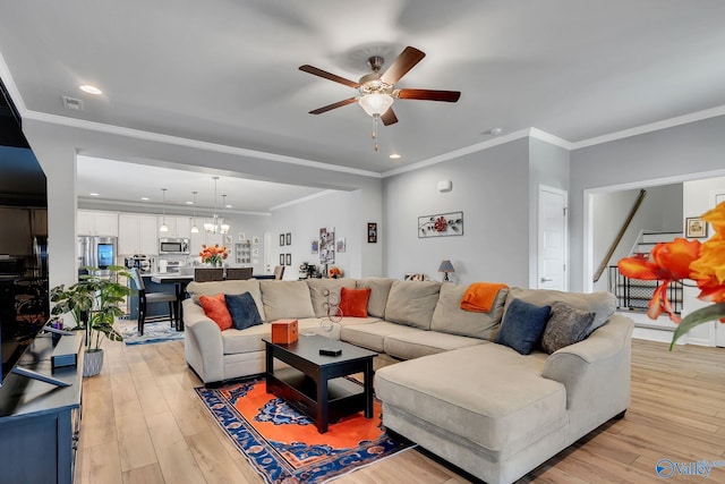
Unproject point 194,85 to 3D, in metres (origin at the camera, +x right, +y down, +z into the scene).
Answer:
(-1.47, -1.36, 3.31)

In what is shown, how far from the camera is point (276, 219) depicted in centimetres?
1094

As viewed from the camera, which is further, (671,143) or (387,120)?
(671,143)

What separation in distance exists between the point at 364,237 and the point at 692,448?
15.8 ft

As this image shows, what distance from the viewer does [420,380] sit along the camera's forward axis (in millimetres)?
2203

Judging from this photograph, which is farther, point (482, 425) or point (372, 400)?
point (372, 400)

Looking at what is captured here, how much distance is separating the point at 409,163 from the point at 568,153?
2246 mm

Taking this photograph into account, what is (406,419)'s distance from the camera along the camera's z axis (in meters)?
2.29

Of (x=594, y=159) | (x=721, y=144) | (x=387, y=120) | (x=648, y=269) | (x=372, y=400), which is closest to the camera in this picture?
(x=648, y=269)

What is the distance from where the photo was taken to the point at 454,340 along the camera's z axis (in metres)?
3.21

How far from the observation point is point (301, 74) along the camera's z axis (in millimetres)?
3141

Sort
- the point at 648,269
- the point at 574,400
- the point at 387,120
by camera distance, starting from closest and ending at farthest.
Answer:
the point at 648,269, the point at 574,400, the point at 387,120

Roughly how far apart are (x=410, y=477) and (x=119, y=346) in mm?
4433

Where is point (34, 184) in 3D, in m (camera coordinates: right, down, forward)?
(-1.88, -0.33, 2.18)

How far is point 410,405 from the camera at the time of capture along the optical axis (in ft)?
7.14

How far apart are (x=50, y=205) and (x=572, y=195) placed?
6142 millimetres

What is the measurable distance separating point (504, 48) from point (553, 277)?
10.2 ft

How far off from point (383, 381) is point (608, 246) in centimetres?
632

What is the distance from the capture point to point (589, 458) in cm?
219

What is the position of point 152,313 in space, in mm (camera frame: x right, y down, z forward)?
(-3581, 1216, 6469)

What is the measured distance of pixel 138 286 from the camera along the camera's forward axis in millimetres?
5801

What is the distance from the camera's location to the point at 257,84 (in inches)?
130
